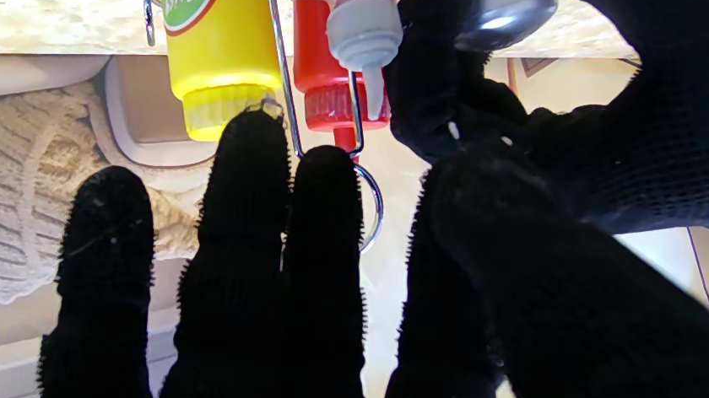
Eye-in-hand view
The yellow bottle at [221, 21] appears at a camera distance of 166 millimetres.
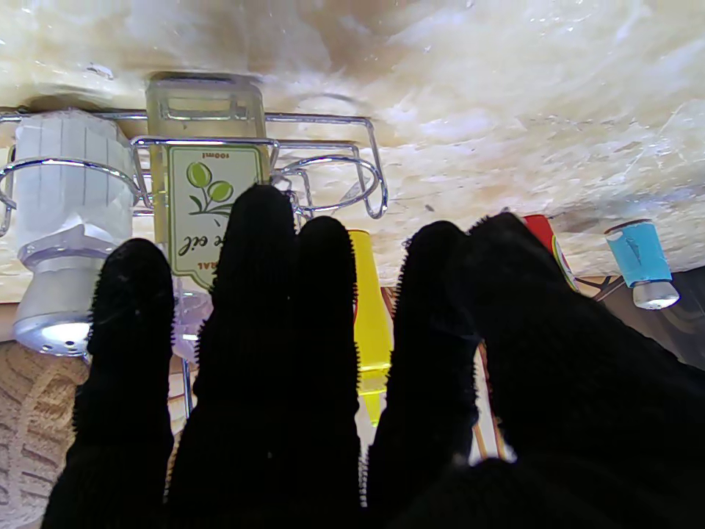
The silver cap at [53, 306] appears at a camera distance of 126 millimetres.
